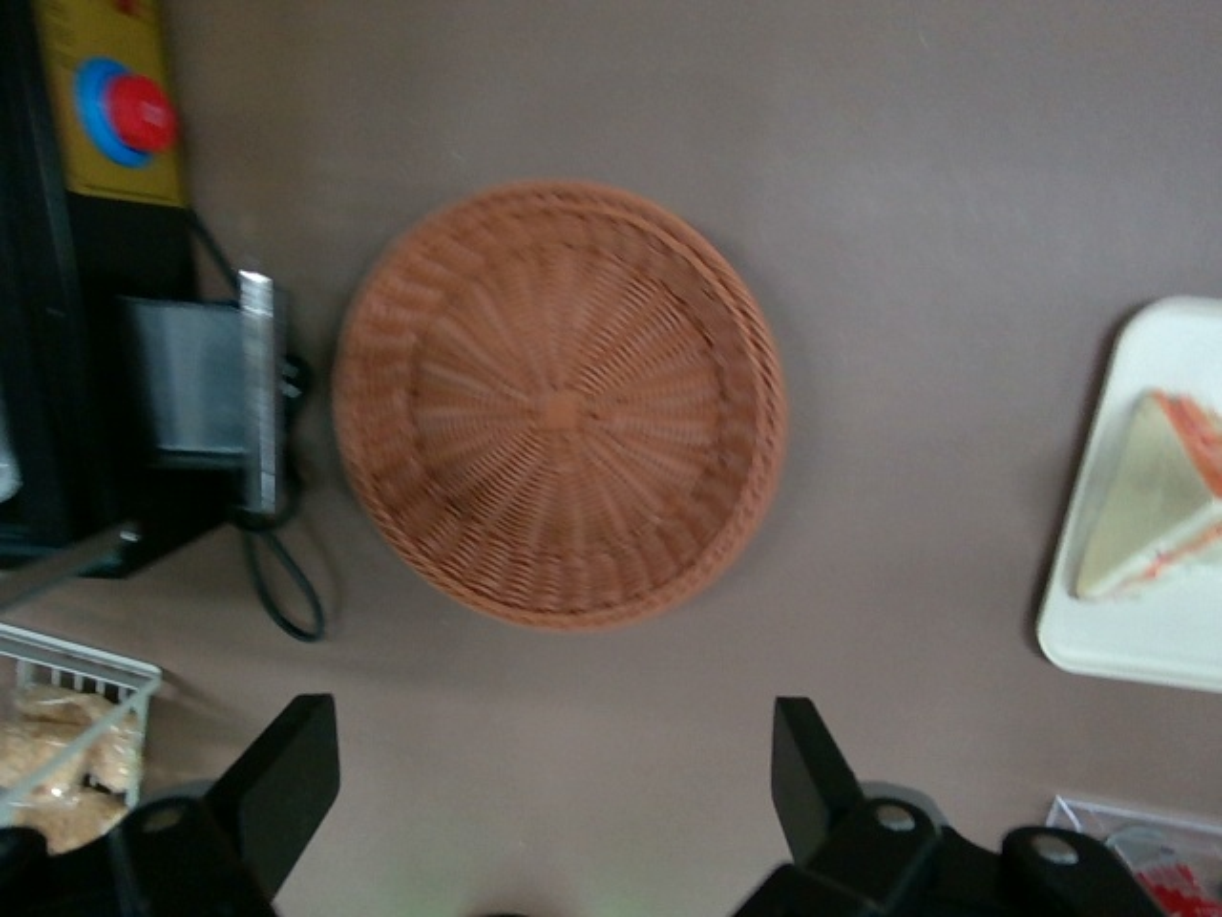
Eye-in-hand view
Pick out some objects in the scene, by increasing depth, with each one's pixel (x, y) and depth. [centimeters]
- red emergency stop button: [140, 113]; 43.6 cm
- round wicker basket: [558, 404]; 51.4 cm
- white rectangular tray: [1169, 633]; 53.2 cm
- clear plastic container: [1177, 856]; 57.8 cm
- bread in plastic bag: [81, 816]; 59.9 cm
- white plastic basket: [33, 658]; 60.4 cm
- bread in plastic bag: [113, 761]; 60.5 cm

